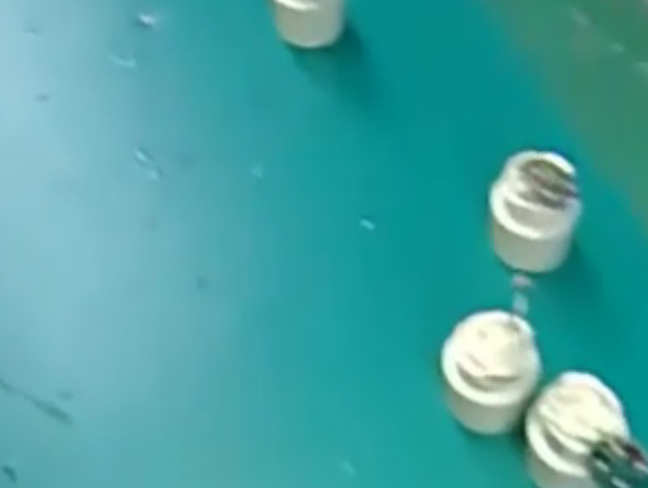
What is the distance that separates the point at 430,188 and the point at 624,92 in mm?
67

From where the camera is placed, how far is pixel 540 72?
0.396 m

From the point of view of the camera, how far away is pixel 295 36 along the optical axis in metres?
0.385

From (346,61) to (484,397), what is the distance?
0.454 ft

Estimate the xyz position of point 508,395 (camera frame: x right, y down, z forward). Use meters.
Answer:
(0.043, 0.035, 0.300)

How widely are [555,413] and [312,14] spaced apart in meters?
0.146

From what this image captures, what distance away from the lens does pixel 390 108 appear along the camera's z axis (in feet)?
1.313

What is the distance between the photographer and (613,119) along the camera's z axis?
0.375 meters

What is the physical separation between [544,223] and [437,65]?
0.100 meters

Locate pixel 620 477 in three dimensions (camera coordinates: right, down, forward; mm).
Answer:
(64, 51, 281)

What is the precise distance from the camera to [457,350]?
11.81 inches

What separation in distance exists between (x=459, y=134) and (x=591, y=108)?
4.1 centimetres

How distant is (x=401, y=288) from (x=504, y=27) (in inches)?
3.53

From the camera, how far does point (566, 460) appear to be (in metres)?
0.290

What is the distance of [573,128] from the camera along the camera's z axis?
1.249ft

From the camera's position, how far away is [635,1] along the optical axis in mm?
400

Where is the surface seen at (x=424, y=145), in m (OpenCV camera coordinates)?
(0.031, -0.030, 0.403)

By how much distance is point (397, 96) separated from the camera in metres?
0.401
